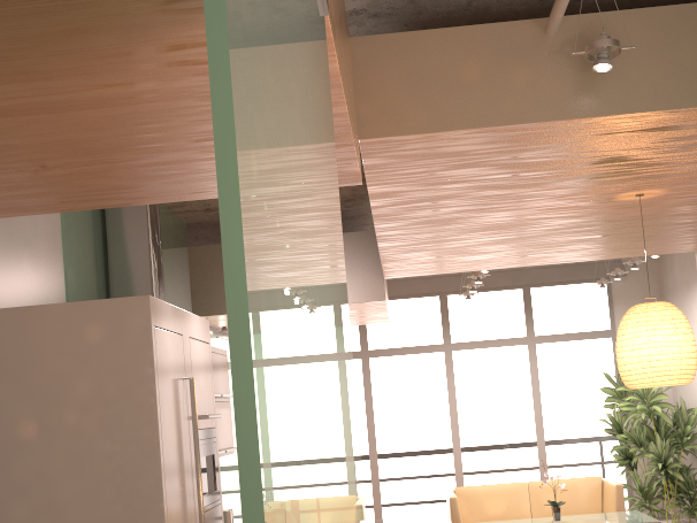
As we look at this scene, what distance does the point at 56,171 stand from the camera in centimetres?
333

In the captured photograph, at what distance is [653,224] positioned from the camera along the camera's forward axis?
6.52 metres

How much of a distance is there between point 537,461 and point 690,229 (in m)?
5.92

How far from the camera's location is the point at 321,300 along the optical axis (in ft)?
4.19

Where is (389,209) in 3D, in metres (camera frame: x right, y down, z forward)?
(0.21, -0.27, 5.32)

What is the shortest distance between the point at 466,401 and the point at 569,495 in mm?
1931

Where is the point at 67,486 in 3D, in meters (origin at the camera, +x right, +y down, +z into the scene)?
(-1.08, 0.86, 3.83)

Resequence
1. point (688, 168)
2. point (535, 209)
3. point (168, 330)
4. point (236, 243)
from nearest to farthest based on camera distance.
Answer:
point (236, 243)
point (168, 330)
point (688, 168)
point (535, 209)

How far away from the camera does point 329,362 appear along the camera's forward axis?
1.32 metres

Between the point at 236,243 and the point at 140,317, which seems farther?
the point at 140,317

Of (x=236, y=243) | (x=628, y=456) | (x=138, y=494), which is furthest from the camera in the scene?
(x=628, y=456)

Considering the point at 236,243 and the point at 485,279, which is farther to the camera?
the point at 485,279

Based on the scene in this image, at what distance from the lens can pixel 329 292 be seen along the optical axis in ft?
4.74

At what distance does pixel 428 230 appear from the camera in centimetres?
604

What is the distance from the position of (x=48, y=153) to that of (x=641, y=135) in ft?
7.79

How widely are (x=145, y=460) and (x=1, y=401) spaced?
1.99 ft

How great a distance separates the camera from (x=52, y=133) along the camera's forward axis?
9.55ft

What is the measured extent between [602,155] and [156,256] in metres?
2.66

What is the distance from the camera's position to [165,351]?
4078mm

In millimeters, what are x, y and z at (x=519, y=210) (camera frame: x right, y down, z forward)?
(945, -276, 5649)

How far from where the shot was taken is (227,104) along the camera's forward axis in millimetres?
672

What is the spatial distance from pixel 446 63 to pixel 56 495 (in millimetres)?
2223

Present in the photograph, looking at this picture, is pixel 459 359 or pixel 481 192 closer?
pixel 481 192
